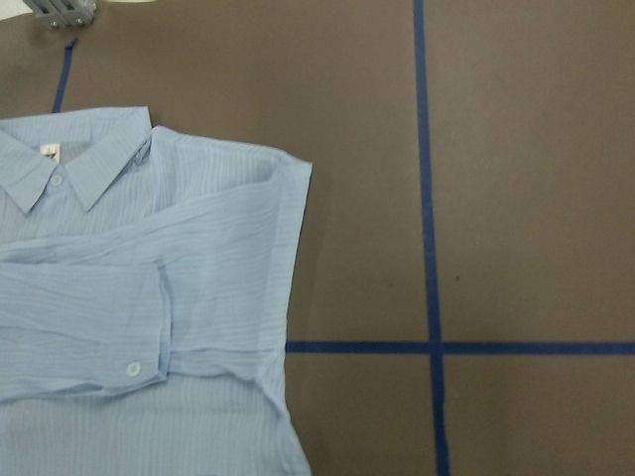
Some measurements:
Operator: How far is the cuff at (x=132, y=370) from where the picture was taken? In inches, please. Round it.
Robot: 16 inches
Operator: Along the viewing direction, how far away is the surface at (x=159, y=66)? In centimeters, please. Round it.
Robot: 51 centimeters
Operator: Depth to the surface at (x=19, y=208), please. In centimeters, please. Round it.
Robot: 48 centimeters
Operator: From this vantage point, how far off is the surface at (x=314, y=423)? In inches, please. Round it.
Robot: 14 inches
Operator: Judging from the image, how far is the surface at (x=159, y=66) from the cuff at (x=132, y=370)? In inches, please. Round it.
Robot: 13 inches
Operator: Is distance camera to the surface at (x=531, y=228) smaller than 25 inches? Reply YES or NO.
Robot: YES
